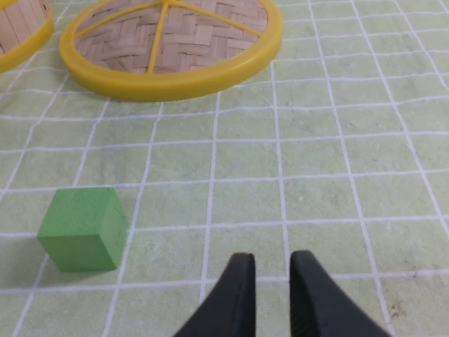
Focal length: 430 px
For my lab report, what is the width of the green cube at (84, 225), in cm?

Approx. 5.2cm

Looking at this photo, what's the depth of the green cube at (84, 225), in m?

Approx. 0.238m

